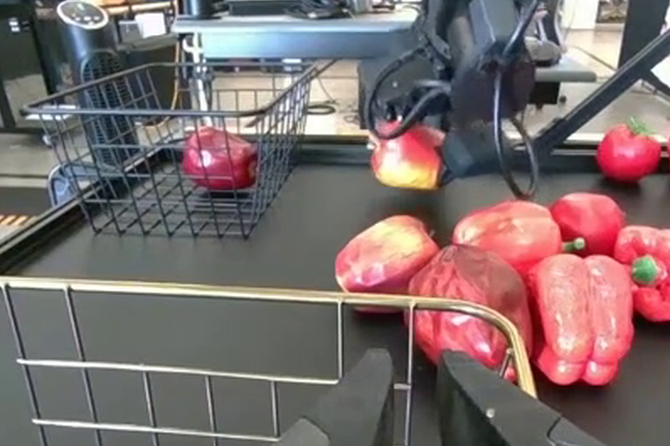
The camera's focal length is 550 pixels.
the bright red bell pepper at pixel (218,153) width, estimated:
0.07 m.
